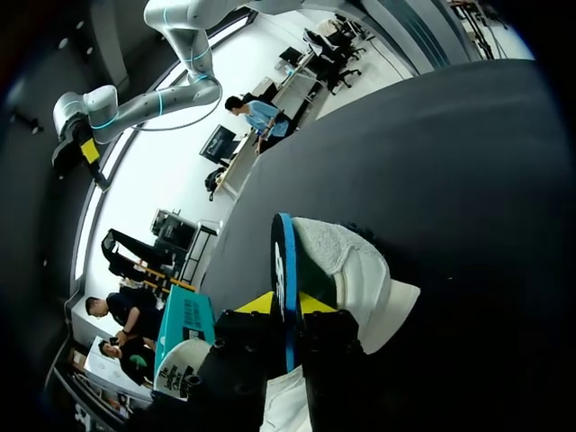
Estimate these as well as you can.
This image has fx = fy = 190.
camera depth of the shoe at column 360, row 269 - 0.11 m.
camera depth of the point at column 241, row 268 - 0.46 m.
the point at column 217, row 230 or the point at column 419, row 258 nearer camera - The point at column 419, row 258.
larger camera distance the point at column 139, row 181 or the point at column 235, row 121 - The point at column 235, row 121.
